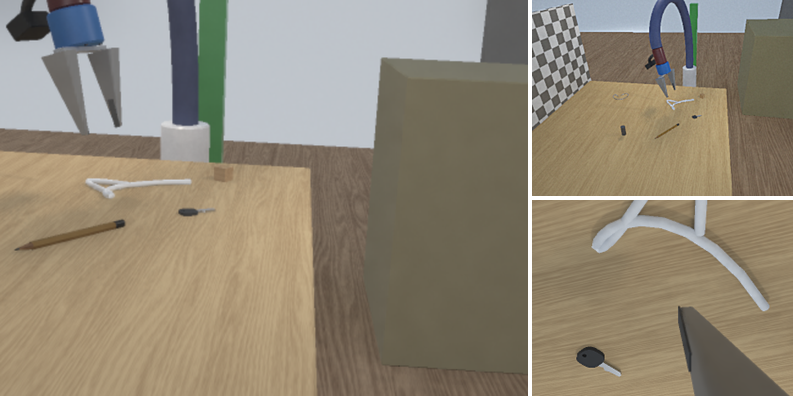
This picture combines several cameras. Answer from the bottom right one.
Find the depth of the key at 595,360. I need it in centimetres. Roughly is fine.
Somewhere near 29 cm.
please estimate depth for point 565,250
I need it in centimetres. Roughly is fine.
I'd estimate 22 cm.
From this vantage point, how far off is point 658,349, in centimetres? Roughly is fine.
Roughly 29 cm from the viewpoint.
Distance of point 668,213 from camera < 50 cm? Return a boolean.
True
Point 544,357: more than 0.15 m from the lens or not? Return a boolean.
True
